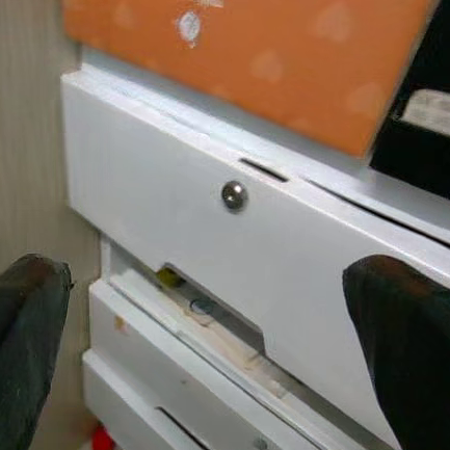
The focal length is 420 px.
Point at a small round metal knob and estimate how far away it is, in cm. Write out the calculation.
Location: (234, 195)
Opposite edges: (223, 185), (244, 206)
Span in the image = sqrt((244 - 223)^2 + (206 - 185)^2) = 30 px
True span ≈ 1.9 cm
Depth = focal length * true span / span in the image = 420 * 1.9 / 30 = 26.6 cm
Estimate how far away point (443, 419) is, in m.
0.068
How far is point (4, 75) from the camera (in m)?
0.315
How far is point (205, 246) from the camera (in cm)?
31.9
